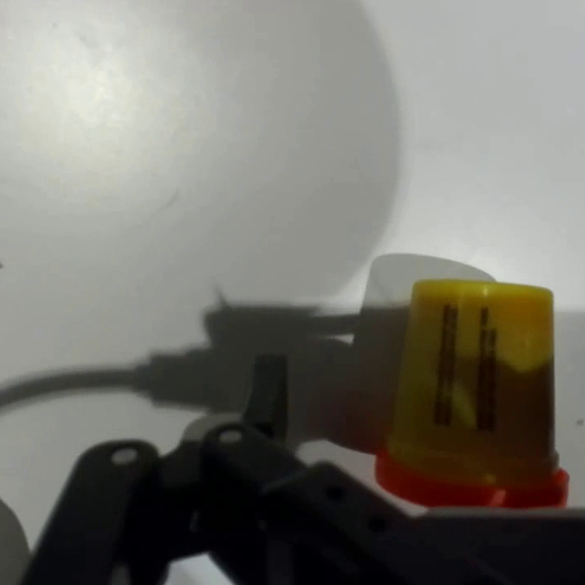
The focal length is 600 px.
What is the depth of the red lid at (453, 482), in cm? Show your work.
Real span ~ 4.7 cm
Endpoints: (375, 474), (566, 495)
Span in pixels = sqrt((566 - 375)**2 + (495 - 474)**2) = 192 px
Depth = focal length * real span / span in pixels = 600 * 4.7 / 192 = 14.7 cm
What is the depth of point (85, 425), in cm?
17.3
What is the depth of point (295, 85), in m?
0.17
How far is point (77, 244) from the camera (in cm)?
16.7
